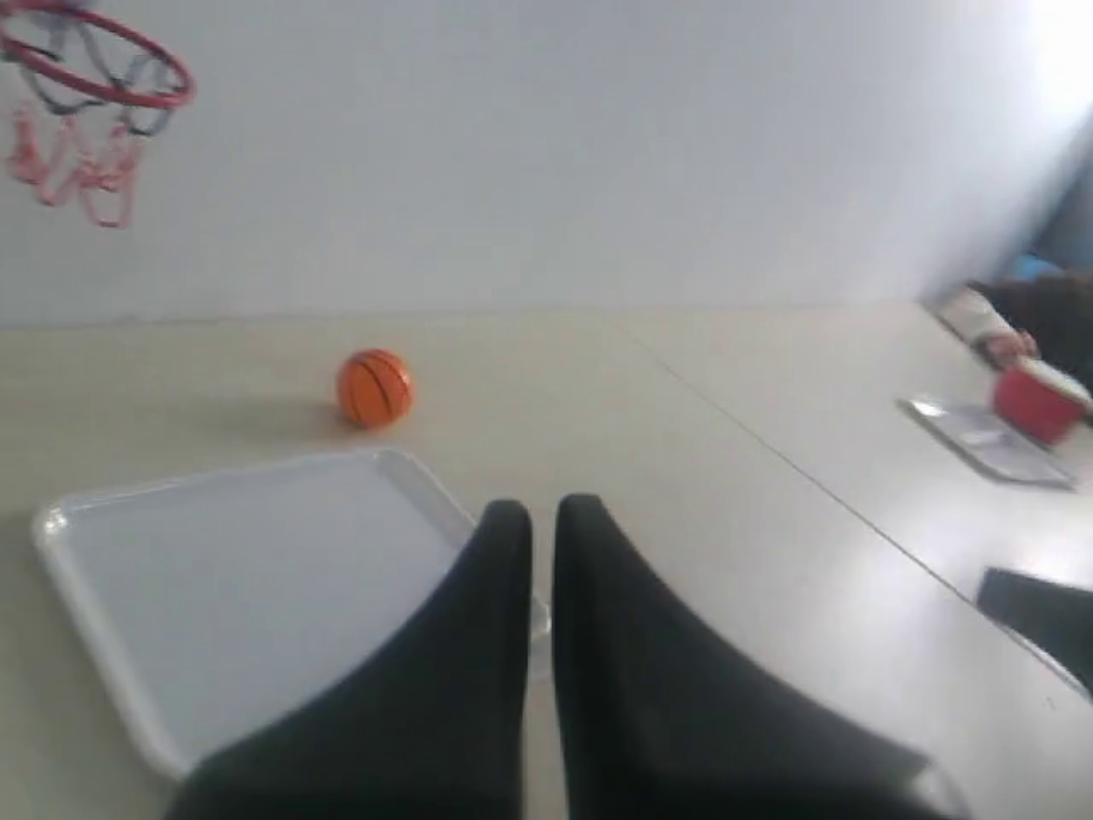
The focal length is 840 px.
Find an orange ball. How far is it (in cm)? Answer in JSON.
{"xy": [374, 388], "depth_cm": 64.0}
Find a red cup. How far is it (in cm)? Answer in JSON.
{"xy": [1039, 402], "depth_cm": 135.4}
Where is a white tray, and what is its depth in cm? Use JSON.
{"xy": [207, 564], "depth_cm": 48.4}
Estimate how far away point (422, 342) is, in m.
0.836
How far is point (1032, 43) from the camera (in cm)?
148.2
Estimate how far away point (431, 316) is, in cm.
88.5
